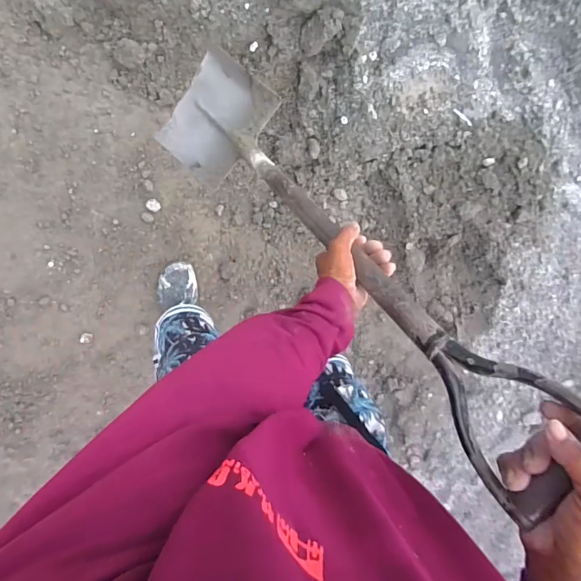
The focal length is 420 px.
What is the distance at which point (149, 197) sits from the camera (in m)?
1.23

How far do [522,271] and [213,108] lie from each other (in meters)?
1.09

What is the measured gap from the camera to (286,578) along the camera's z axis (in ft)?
0.68

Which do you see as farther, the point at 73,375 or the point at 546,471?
the point at 73,375

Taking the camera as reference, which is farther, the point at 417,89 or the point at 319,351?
the point at 417,89

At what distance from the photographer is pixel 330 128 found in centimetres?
119.9

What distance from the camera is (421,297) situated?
1407 millimetres

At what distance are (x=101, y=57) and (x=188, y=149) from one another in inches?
21.10

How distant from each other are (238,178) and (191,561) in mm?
1192

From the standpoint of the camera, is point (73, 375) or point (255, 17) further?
point (73, 375)

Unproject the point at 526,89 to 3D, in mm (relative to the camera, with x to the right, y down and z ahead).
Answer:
(743, -637, 1270)

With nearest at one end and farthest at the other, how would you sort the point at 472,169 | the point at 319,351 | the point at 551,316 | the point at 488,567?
the point at 488,567, the point at 319,351, the point at 472,169, the point at 551,316

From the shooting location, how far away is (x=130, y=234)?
1249 millimetres

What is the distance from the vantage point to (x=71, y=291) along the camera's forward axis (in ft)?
4.12

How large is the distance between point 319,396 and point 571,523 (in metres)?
0.47

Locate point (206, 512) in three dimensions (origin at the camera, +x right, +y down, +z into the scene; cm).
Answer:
(-4.1, 10.9, 21.3)

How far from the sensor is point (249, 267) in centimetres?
133.4

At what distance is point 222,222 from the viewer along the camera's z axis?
129.4 cm

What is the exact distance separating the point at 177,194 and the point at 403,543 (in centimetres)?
113.5

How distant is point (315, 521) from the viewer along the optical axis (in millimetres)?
293

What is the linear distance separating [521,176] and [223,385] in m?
1.28

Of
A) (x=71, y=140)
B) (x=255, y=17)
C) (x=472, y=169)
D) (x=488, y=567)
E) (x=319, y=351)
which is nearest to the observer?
(x=488, y=567)

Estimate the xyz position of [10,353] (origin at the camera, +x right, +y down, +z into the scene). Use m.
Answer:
(-0.824, 0.180, 1.248)
